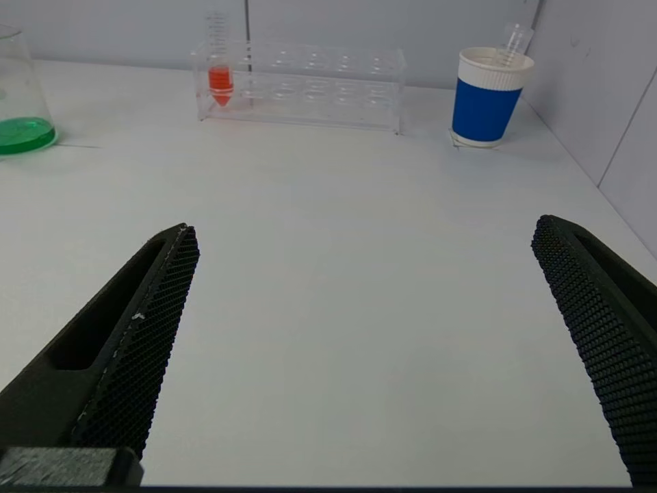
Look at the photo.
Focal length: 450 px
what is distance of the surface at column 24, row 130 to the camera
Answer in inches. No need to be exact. 17 in
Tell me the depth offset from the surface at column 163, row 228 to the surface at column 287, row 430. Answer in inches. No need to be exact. -5 in
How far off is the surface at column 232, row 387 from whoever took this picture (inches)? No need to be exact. 10 in
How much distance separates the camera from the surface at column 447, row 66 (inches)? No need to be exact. 26 in
